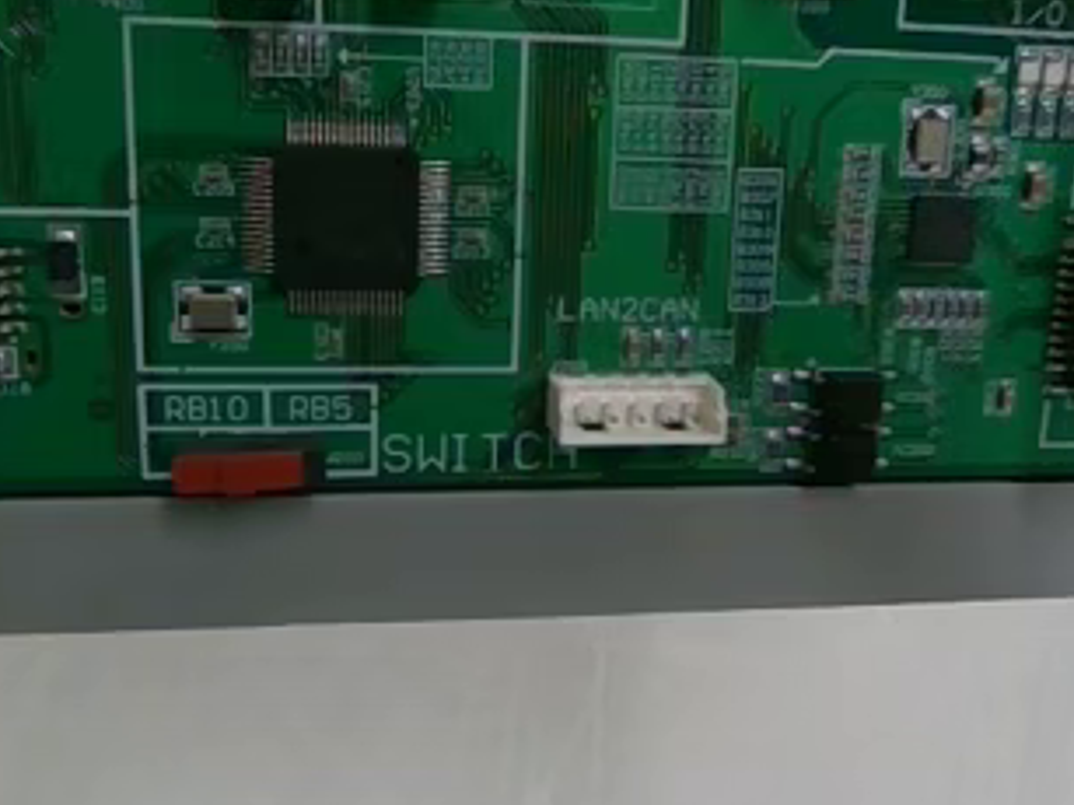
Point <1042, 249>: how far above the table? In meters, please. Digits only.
0.144

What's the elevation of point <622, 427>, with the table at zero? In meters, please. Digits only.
0.145

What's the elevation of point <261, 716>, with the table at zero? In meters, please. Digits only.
0.000

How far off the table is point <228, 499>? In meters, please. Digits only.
0.144

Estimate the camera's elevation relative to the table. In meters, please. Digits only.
0.242

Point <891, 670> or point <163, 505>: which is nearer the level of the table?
point <891, 670>

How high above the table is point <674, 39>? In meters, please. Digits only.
0.146

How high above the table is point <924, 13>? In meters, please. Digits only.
0.146

